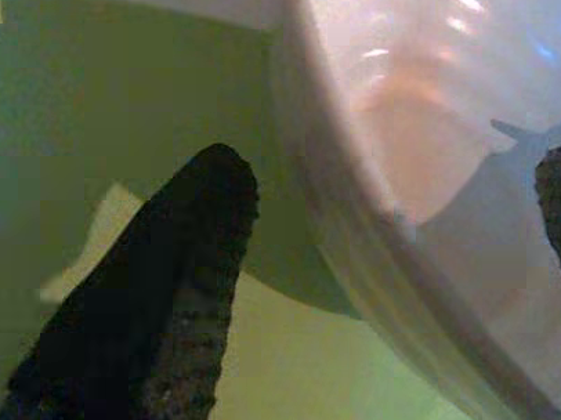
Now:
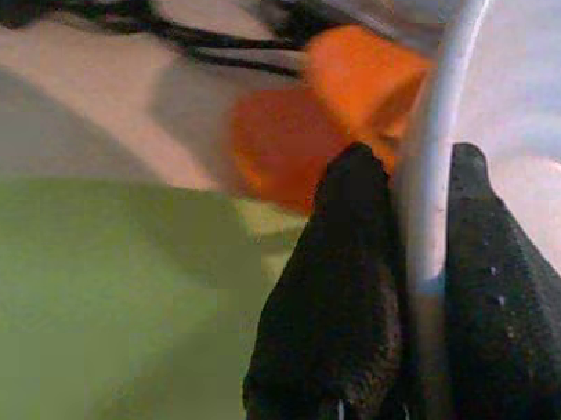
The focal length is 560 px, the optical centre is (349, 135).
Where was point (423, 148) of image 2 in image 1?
moved
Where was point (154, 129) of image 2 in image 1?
hidden
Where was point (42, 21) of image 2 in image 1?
out of view
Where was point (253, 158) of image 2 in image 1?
hidden
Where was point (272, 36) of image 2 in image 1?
out of view
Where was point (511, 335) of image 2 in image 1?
on the gripper
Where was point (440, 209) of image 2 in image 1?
moved
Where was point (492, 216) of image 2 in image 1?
on the gripper
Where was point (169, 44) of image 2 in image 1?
out of view
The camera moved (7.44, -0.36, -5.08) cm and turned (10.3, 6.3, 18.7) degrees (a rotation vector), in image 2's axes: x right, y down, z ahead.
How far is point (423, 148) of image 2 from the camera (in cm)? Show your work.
Match in image 1: it moved, so can't triangulate
Depth by eye ≈ 6.9 cm
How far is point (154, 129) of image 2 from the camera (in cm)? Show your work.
Match in image 1: hidden, so can't triangulate
Depth by eye ≈ 29.9 cm
